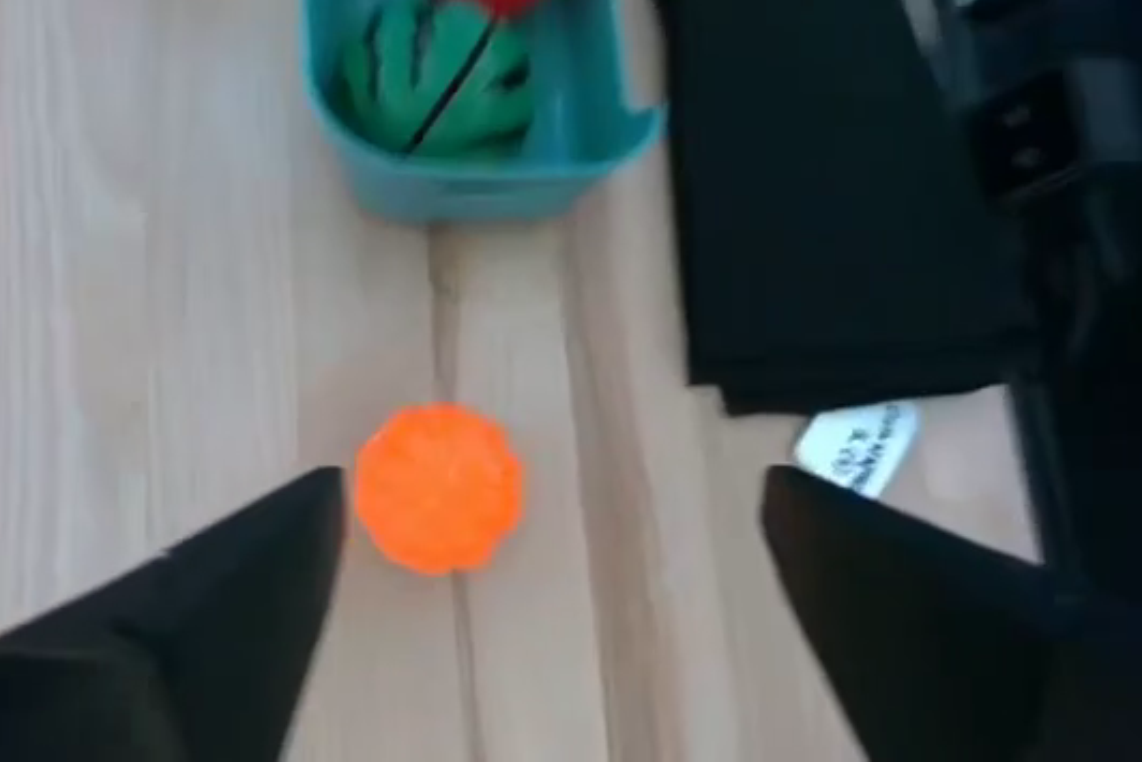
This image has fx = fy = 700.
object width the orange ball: 4.8 centimeters
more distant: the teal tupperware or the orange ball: The teal tupperware
